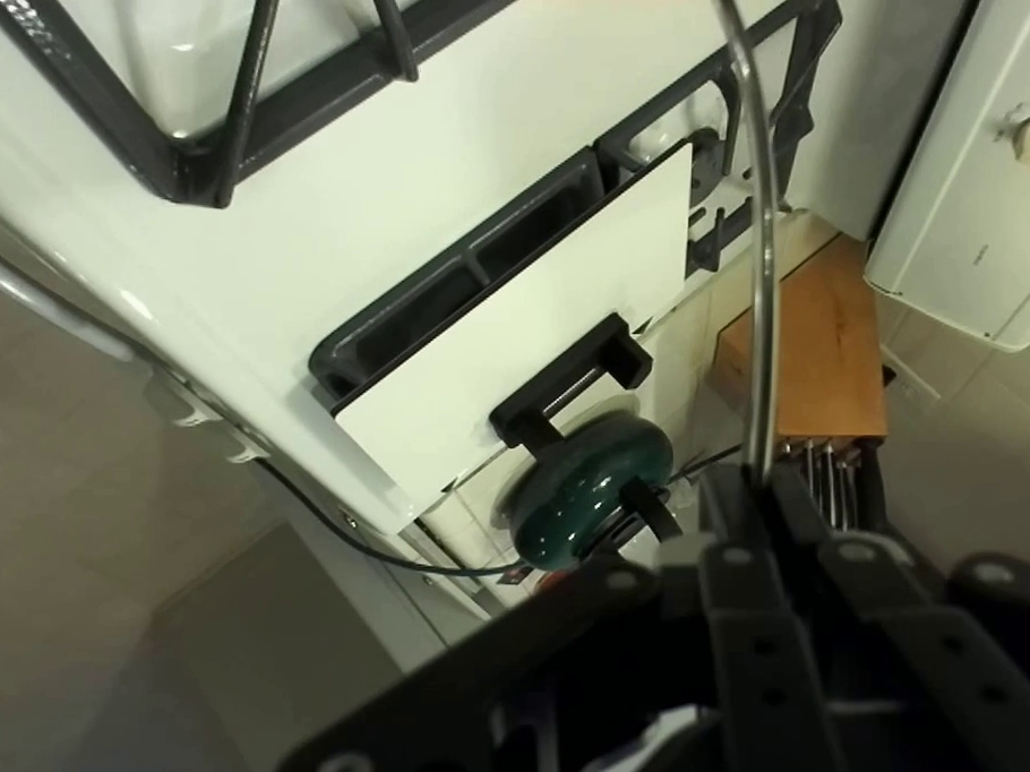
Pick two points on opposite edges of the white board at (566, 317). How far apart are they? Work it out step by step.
True size ≈ 30.7 cm
Edge pixels: (378, 464), (688, 222)
Size in pixels = sqrt((688 - 378)^2 + (464 - 222)^2) = 393 px
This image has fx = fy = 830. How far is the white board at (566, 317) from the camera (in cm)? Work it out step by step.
Depth = focal length * true size / size in pixels = 830 * 30.7 / 393 = 64.8 cm
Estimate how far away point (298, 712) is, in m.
2.50
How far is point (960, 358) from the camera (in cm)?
104.1
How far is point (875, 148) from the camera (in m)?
0.76
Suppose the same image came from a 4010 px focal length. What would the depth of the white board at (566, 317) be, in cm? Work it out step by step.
Depth = focal length * true size / size in pixels = 4010 * 30.7 / 393 = 313.2 cm
